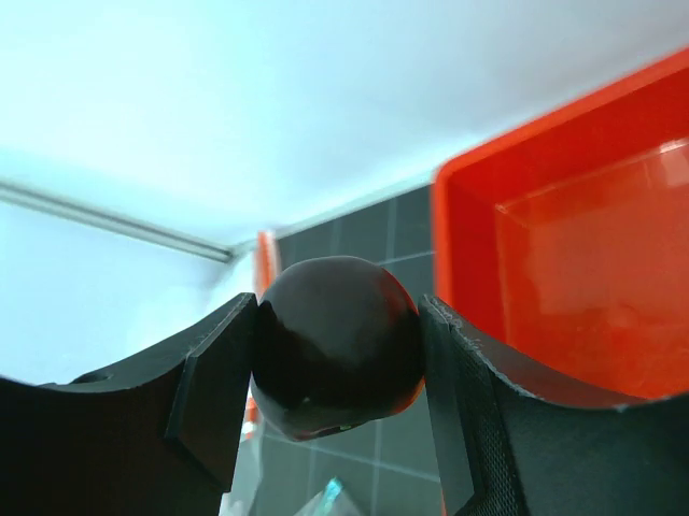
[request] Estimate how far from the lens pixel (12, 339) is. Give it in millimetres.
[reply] about 625 mm
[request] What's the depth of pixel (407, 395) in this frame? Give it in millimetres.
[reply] about 129 mm
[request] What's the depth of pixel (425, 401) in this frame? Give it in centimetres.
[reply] about 40.4 cm
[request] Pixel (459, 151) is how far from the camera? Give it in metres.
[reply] about 0.452 m
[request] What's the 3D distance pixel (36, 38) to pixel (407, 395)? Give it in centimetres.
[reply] about 42.8 cm
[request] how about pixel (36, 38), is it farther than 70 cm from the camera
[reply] no
